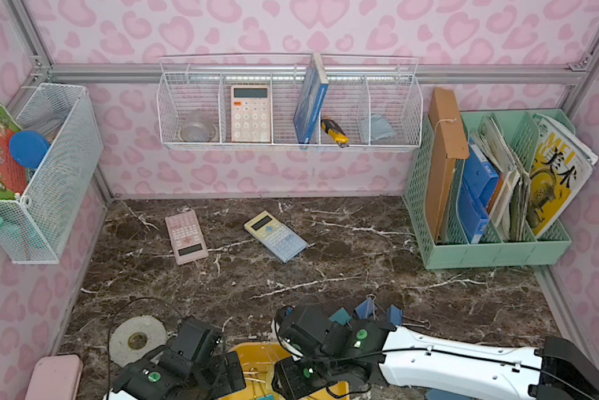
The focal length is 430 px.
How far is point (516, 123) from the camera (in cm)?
105.0
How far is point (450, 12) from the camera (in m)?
0.90
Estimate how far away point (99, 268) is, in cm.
108.6
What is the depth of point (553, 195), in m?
1.02
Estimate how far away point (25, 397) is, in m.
0.85
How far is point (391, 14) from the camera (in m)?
0.90
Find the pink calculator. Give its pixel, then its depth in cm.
(185, 234), 113.1 cm
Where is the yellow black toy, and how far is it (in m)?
(336, 132), 0.947 m
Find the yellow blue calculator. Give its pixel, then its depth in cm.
(265, 226), 114.7 cm
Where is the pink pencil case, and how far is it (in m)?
(49, 399), 0.859 m
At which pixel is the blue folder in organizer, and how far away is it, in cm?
(478, 180), 98.9 cm
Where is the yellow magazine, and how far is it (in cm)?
(562, 167), 99.3 cm
